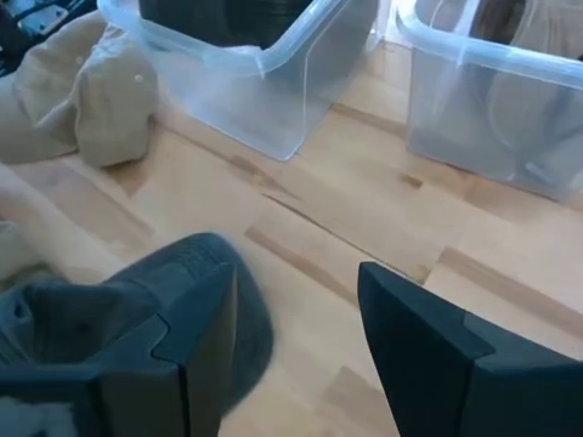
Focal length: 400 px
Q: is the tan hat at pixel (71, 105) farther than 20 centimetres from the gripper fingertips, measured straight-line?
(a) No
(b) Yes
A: b
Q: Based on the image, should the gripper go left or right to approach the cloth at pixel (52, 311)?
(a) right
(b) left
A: b
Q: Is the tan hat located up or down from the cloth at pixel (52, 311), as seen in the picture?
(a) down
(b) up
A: b
